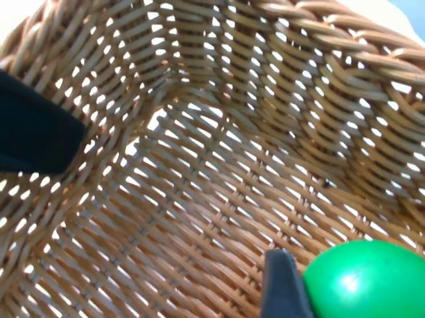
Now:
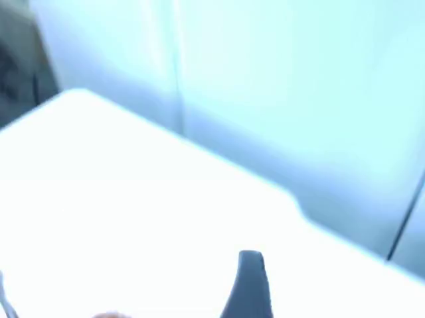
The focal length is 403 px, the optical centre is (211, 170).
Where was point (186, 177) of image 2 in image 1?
out of view
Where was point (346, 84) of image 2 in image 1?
out of view
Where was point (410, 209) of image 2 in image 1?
out of view
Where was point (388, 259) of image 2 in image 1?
out of view
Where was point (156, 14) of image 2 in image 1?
out of view
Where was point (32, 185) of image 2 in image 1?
out of view
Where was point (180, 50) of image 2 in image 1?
out of view
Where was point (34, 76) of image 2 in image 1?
out of view
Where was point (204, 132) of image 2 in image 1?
out of view
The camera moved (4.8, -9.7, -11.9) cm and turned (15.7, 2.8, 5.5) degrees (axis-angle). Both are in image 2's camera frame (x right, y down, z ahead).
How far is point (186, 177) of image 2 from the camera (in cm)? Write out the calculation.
In image 1: out of view, so can't triangulate
Depth by eye: about 61.3 cm
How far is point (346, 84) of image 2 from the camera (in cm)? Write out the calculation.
In image 1: out of view, so can't triangulate
Depth by eye: about 43.9 cm
